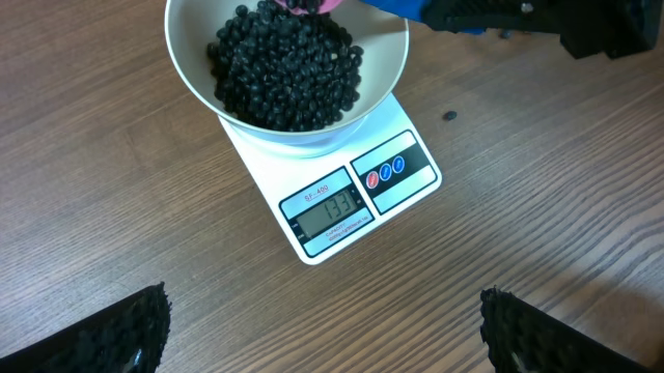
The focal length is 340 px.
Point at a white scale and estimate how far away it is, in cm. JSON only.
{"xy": [339, 184], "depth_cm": 29.6}
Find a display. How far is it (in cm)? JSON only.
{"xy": [335, 208], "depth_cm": 29.6}
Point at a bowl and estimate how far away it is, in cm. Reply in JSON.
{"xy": [197, 17], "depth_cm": 25.2}
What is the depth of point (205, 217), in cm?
29.7
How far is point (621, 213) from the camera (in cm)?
35.2
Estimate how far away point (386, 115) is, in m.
0.31
